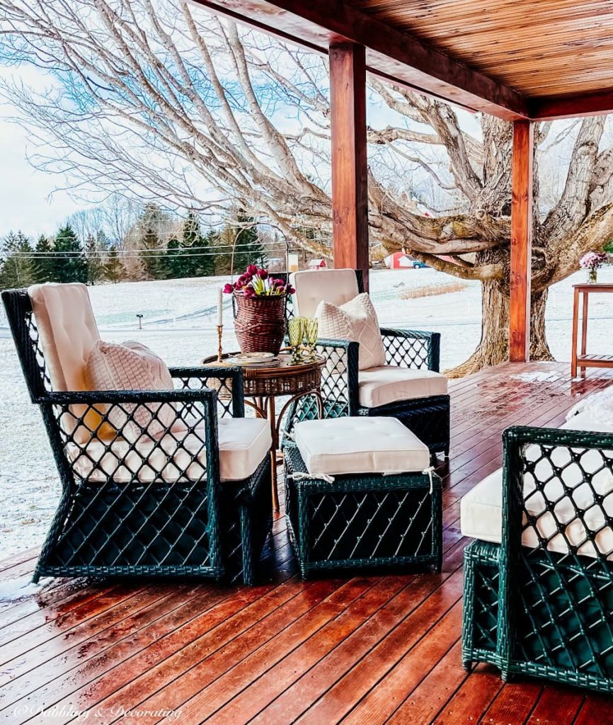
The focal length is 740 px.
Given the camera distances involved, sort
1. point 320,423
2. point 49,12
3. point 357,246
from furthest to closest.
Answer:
point 49,12
point 357,246
point 320,423

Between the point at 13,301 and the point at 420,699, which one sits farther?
the point at 13,301

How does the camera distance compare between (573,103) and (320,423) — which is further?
(573,103)

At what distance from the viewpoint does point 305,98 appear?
320 inches

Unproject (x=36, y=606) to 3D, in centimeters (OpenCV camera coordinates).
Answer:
(-85, 77, 235)

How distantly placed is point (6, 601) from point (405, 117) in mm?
7941

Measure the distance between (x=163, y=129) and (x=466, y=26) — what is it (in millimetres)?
3723

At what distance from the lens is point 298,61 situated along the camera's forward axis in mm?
7973

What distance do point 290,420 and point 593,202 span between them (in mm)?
6424

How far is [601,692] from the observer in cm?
180

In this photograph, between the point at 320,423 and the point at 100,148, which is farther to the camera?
the point at 100,148

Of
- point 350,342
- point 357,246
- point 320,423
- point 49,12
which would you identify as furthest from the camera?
point 49,12

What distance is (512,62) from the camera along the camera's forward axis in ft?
17.7

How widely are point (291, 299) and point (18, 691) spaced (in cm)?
256

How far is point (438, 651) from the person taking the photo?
6.76 feet

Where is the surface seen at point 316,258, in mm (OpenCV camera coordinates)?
(119, -1215, 8656)

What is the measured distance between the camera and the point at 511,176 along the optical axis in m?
7.84

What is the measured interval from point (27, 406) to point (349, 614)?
12.2ft

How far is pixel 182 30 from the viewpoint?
7.53 m

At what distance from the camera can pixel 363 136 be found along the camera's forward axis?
4.24 metres

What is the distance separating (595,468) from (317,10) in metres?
2.73

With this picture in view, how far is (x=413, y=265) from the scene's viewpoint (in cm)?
902

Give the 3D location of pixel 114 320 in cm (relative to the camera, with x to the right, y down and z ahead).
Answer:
(-152, -33, 587)
